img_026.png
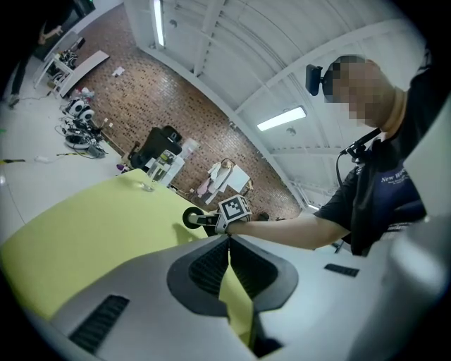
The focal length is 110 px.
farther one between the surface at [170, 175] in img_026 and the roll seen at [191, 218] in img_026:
the surface at [170, 175] in img_026
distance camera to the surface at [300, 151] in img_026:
2.3 m
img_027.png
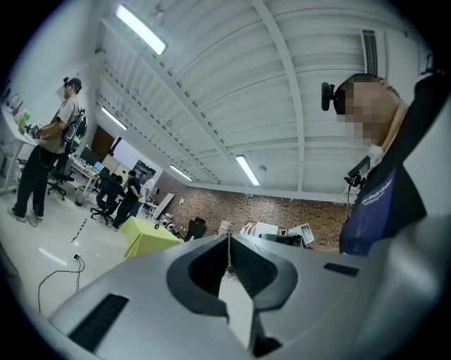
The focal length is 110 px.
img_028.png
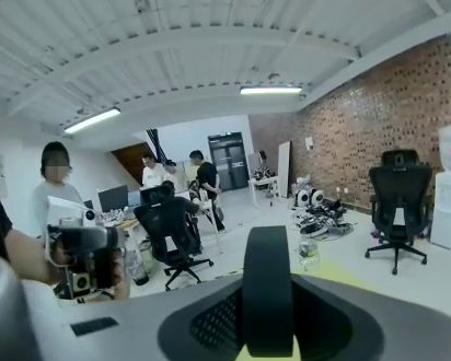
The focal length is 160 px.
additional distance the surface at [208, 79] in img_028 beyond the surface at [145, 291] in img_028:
1.2 m
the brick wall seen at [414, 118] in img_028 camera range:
1.2 m
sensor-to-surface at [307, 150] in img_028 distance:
3.9 m
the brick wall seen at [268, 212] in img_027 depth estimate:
2.9 m
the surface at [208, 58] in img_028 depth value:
2.4 m
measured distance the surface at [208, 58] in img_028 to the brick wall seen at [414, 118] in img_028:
3.0 m
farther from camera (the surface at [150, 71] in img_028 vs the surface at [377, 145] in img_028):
the surface at [150, 71] in img_028
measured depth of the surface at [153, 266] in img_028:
2.4 m
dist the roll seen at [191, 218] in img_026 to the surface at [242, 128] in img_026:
2.9 m
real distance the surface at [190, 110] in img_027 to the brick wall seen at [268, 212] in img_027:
3.1 m
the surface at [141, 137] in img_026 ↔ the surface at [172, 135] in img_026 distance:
1.5 m
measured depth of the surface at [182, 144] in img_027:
3.1 m
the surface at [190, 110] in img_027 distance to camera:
1.7 m
